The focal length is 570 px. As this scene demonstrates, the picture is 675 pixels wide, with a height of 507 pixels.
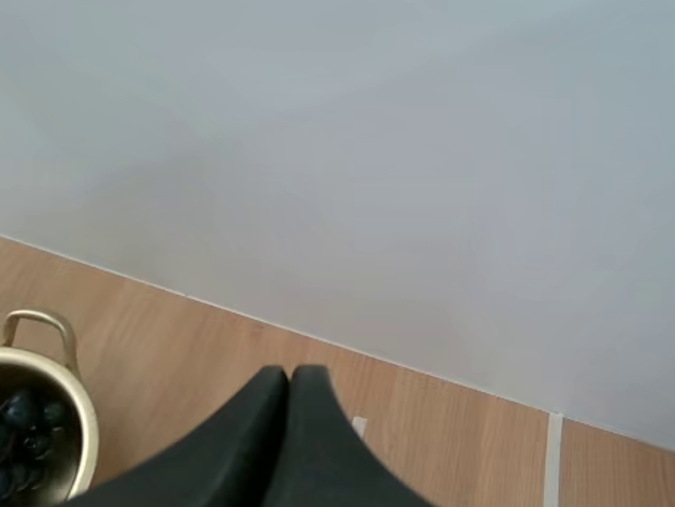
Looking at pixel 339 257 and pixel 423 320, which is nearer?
pixel 339 257

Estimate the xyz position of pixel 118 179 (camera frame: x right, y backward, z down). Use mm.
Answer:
(-165, -436, -57)

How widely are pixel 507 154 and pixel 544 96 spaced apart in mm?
41

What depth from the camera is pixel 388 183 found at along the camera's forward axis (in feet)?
1.160

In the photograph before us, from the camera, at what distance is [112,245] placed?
1.686 feet

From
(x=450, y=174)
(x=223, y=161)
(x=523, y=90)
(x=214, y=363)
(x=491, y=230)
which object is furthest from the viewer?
(x=214, y=363)

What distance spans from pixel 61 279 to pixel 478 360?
386 millimetres

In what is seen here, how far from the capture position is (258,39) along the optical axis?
301mm

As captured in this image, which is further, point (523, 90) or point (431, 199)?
point (431, 199)

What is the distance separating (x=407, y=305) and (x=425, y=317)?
0.060 ft

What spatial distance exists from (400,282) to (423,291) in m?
0.019

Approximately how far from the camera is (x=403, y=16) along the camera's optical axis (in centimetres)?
26.6

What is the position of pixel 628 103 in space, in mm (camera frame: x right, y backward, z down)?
(139, -264, -71)

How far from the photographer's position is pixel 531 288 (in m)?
0.386

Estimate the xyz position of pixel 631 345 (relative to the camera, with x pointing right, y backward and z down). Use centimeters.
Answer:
(21.0, -40.0, 6.6)

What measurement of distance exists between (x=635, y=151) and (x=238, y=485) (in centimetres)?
27.9

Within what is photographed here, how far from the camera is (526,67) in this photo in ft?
0.874

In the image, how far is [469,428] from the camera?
487mm

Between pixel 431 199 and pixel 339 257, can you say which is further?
pixel 339 257

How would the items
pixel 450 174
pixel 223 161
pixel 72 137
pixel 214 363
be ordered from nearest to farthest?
pixel 450 174 < pixel 223 161 < pixel 72 137 < pixel 214 363

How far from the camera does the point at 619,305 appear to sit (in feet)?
1.226

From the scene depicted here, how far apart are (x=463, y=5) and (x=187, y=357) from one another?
1.225 ft

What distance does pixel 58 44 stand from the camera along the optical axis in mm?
349
